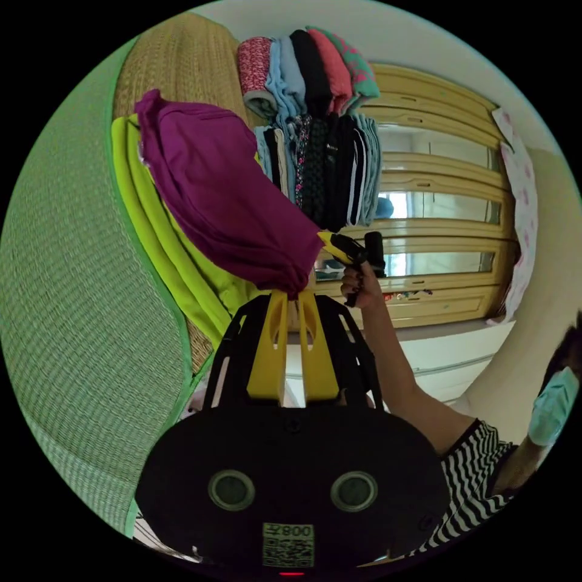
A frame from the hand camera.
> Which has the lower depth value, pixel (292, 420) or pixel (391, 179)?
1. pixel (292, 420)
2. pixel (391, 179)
1
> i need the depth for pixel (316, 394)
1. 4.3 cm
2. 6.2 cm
2
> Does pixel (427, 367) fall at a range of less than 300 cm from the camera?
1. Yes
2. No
1
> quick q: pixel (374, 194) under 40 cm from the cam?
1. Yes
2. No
2
